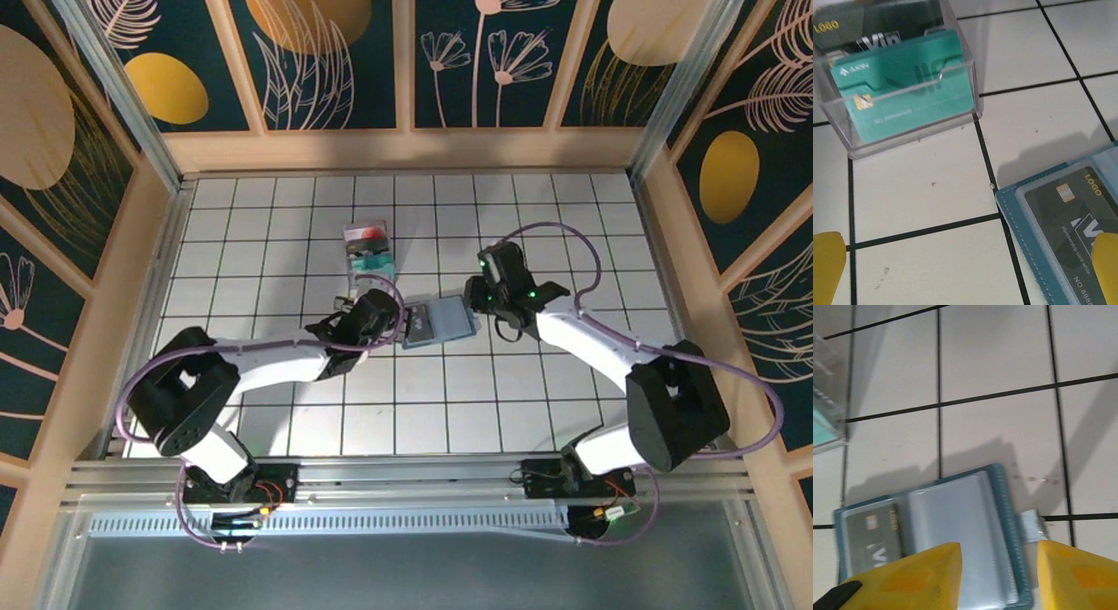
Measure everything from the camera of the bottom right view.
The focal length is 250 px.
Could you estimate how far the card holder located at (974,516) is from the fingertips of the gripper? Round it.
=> ~4 in
